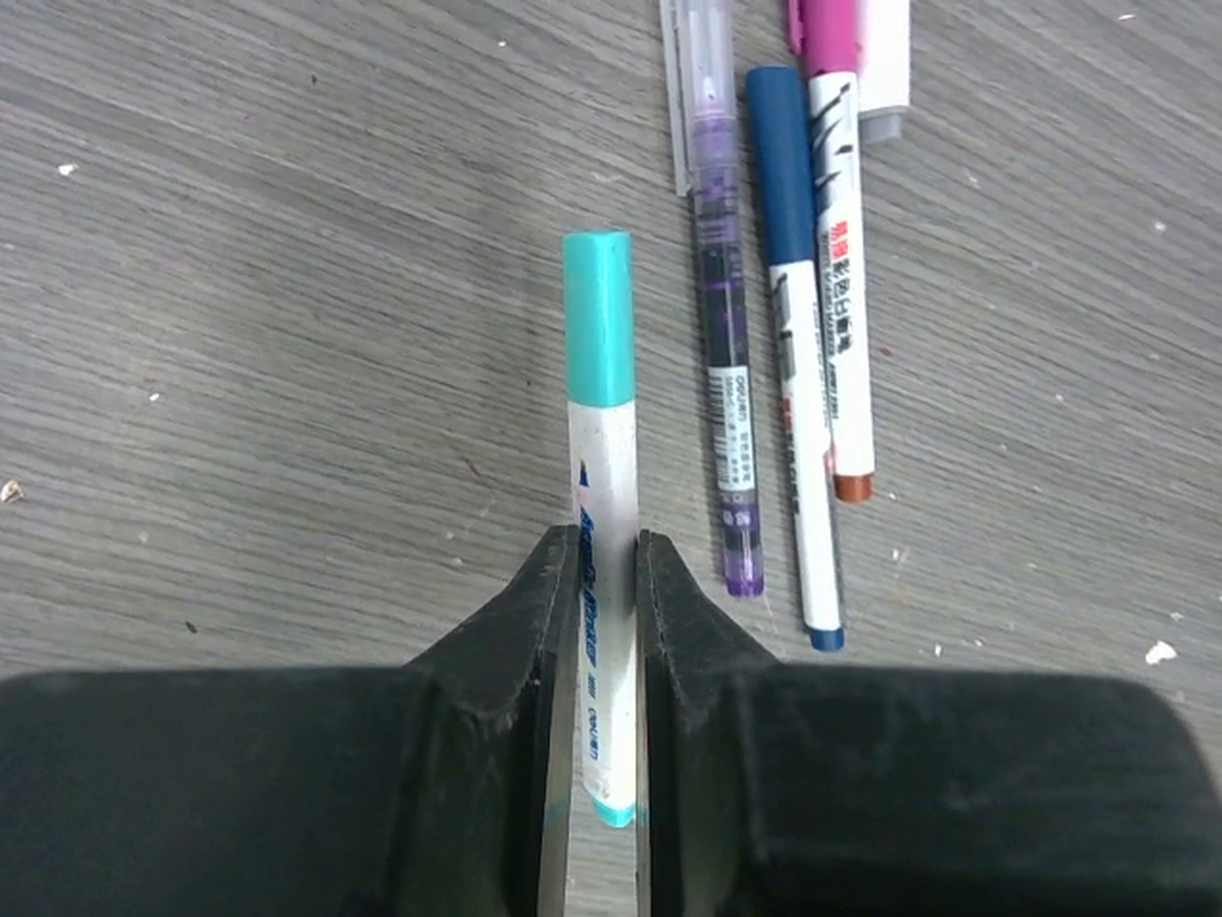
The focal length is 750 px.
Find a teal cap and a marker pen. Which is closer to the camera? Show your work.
Teal cap: pixel (600, 367), depth: about 13.1 cm
Marker pen: pixel (884, 94), depth: about 16.6 cm
Comparison: 13.1 < 16.6
Closer to the camera: teal cap
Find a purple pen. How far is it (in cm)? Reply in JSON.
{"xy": [745, 581], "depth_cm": 18.5}
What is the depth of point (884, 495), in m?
0.199
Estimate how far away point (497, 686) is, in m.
0.073
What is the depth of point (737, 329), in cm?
17.0
